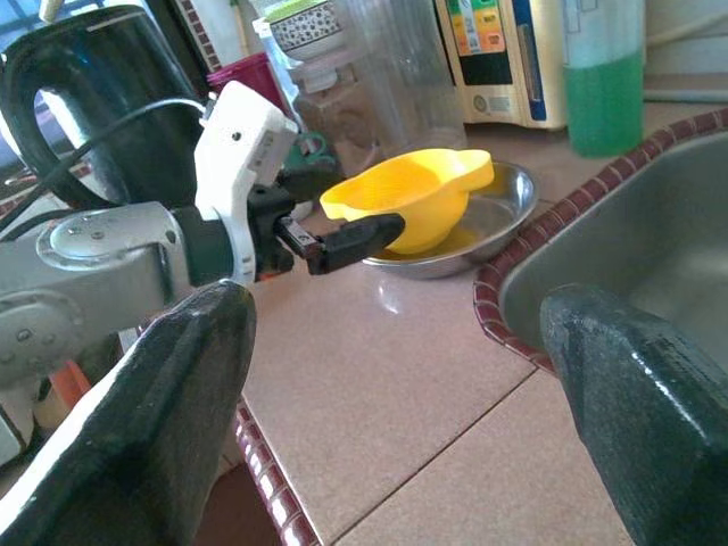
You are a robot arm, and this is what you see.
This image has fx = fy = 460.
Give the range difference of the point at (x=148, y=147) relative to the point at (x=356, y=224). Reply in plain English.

Roughly 7.6 inches.

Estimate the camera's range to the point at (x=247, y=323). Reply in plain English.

It's about 3.7 inches away.

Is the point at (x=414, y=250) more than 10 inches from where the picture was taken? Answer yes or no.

Yes

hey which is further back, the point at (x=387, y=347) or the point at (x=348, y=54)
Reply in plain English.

The point at (x=348, y=54), it's more distant.

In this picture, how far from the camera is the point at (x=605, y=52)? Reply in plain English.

Its depth is about 13.9 inches.

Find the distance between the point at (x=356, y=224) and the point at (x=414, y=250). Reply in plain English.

3.0 inches or so.

